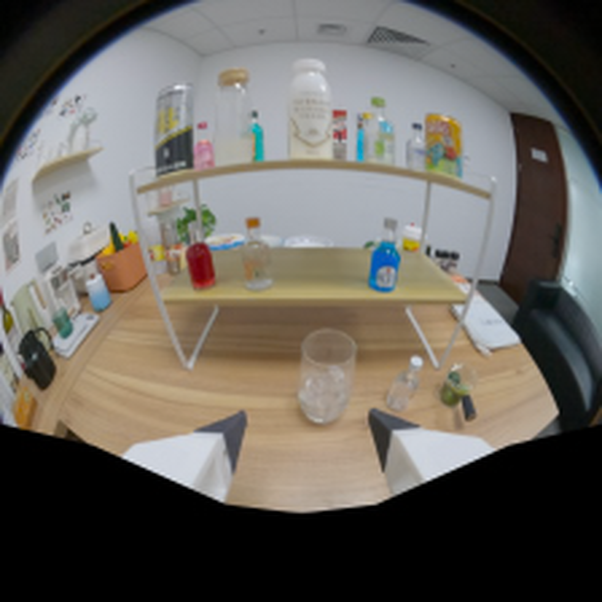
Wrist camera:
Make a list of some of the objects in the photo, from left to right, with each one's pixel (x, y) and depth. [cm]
1. orange basket: [124, 270]; 61.1 cm
2. red liquid bottle: [200, 259]; 29.9 cm
3. small clear glass bottle: [256, 259]; 29.4 cm
4. two-tier wooden shelf rack: [302, 275]; 36.0 cm
5. clear drinking glass: [329, 356]; 31.1 cm
6. small clear glass bottle: [380, 133]; 20.6 cm
7. blue liquid bottle: [385, 262]; 29.0 cm
8. white bottle: [404, 385]; 29.0 cm
9. white bottle: [415, 154]; 28.9 cm
10. yellow beverage can: [442, 133]; 19.0 cm
11. glass cup with limes: [460, 380]; 30.3 cm

